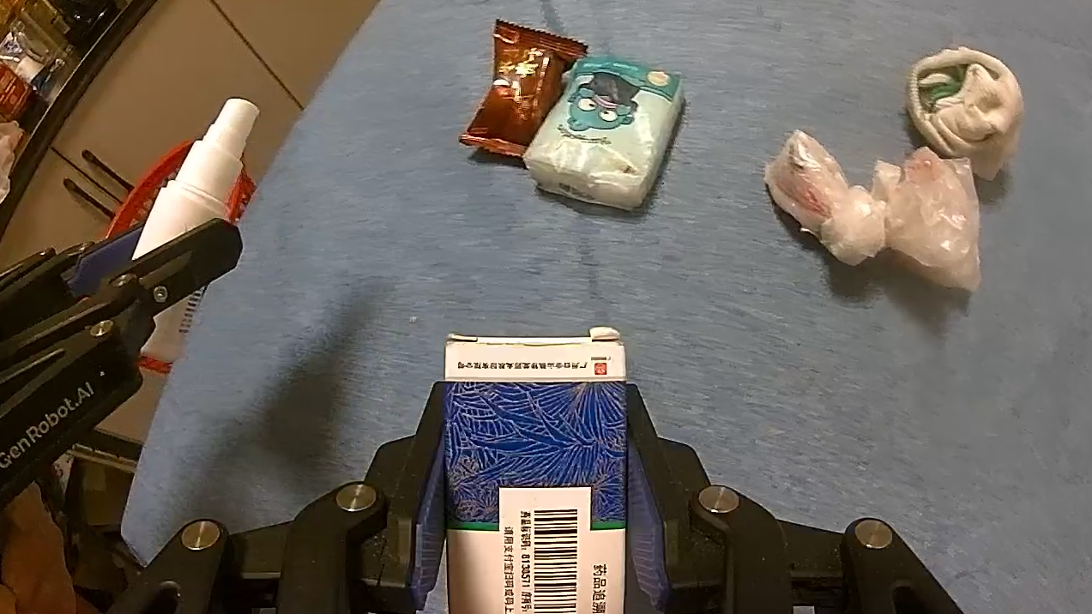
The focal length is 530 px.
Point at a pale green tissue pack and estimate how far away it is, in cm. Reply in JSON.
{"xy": [609, 133], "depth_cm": 22.7}
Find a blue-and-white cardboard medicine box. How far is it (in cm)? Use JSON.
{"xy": [536, 493], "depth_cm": 9.2}
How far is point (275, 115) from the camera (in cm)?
97.0
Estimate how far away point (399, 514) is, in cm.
7.4
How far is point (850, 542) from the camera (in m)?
0.062
